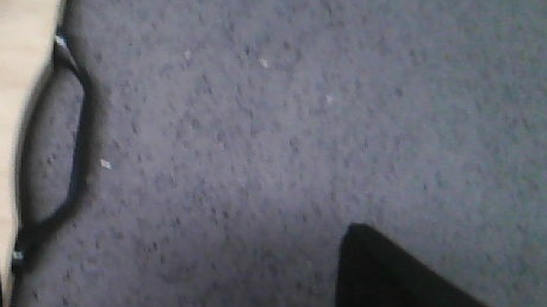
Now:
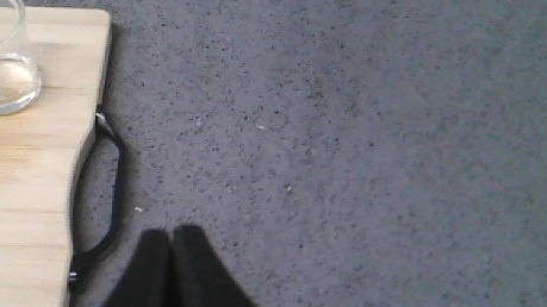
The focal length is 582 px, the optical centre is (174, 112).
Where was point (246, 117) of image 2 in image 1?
[247, 49]
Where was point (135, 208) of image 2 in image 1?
[101, 164]
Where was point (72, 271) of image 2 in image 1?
[17, 251]
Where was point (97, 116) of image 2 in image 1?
[55, 41]
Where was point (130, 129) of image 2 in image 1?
[99, 57]
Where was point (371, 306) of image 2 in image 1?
hidden
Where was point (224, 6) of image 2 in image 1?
out of view
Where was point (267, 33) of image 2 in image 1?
out of view
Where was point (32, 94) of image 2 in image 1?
out of view
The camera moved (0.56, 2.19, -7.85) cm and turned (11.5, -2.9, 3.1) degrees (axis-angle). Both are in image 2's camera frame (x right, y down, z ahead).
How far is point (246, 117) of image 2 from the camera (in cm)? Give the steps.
In image 1: (247, 49)
Lens distortion: small
With the camera's turn undone = (247, 49) rotated by (-11.5, 2.9, -3.1) degrees = (277, 161)
Disparity in y = 161 − 117 = 44 px
Pixels from centre = 161 − 112 = 49 px
Depth = (focal length × move down − pixels from centre × move ahead) ÷ disparity = (582 × 2.19 − 49 × (-7.85)) ÷ 44 = (1274.58 − (-384.65)) ÷ 44 = 1659.23 ÷ 44 = 37.7 cm
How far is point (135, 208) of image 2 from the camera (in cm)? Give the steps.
In image 1: (101, 164)
Lens distortion: small
With the camera's turn undone = (101, 164) rotated by (-11.5, 2.9, -3.1) degrees = (135, 288)
Disparity in y = 288 − 208 = 80 px
Pixels from centre = 288 − 112 = 176 px
Depth = (focal length × move down − pixels from centre × move ahead) ÷ disparity = (582 × 2.19 − 176 × (-7.85)) ÷ 80 = (1274.58 − (-1381.6)) ÷ 80 = 2656.18 ÷ 80 = 33.2 cm
